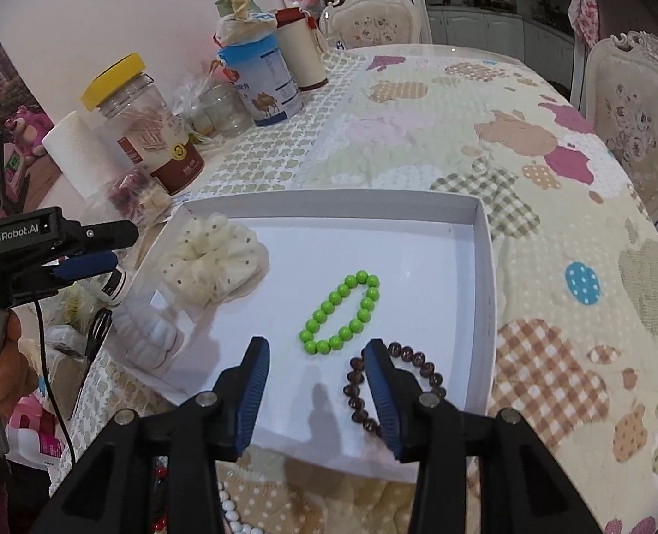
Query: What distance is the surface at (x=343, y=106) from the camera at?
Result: Roughly 42.6 cm from the viewpoint.
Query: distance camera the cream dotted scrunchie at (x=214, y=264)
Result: Around 24.1 cm.
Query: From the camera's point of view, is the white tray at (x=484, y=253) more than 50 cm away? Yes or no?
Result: No.
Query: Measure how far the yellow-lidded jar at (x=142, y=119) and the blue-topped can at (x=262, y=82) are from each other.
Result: Looks like 20.5 cm.
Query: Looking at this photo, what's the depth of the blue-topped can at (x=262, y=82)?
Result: Somewhere near 39.1 cm.
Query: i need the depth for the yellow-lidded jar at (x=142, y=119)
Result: The depth is 31.5 cm.
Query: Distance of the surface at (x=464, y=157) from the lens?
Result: Close to 28.1 cm.
